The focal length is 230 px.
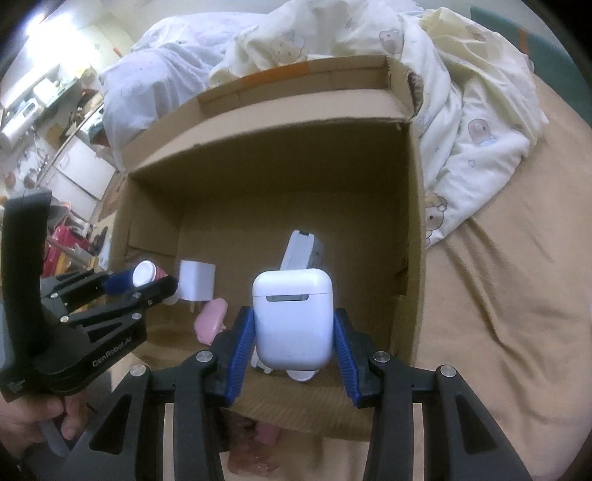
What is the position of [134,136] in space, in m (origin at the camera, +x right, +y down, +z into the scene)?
(-0.353, -0.265, 0.355)

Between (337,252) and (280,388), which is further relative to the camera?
(337,252)

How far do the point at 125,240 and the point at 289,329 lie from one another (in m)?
0.218

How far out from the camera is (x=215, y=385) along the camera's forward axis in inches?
2.65

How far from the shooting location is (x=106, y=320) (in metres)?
0.104

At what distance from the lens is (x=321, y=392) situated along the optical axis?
0.146 meters

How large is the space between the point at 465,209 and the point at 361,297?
0.146 metres

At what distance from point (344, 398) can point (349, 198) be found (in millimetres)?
175

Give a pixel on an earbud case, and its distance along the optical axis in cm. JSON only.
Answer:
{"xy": [292, 318], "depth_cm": 10.7}

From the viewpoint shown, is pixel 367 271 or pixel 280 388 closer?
pixel 280 388

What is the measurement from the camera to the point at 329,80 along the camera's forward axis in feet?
0.730

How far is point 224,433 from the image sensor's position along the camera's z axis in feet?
0.572

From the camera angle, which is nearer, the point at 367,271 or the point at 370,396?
the point at 370,396

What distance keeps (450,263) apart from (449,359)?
0.094 metres

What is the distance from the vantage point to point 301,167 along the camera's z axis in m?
0.180

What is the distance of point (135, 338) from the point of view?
109mm

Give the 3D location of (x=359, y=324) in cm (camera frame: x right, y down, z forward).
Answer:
(5.7, 6.0, 19.0)

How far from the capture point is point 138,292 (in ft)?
0.467
